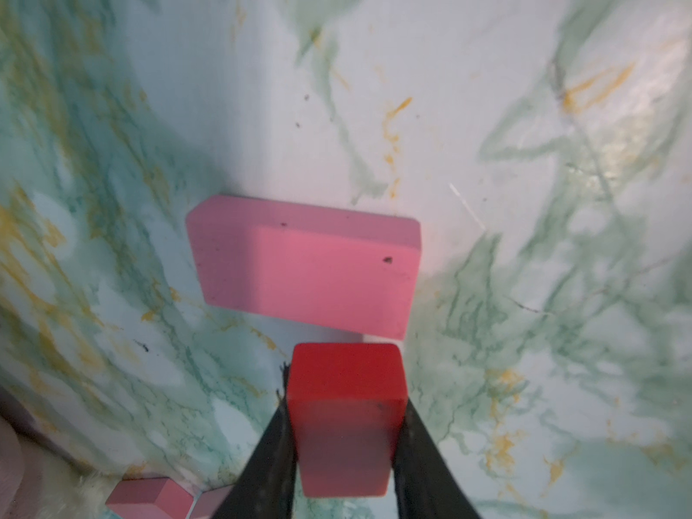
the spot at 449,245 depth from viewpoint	0.081 metres
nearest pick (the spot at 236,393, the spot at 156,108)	the spot at 156,108
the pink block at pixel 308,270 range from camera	0.076 metres
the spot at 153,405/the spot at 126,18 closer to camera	the spot at 126,18
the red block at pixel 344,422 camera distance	0.077 metres
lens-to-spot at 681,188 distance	0.066 metres
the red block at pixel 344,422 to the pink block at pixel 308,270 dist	0.038 metres
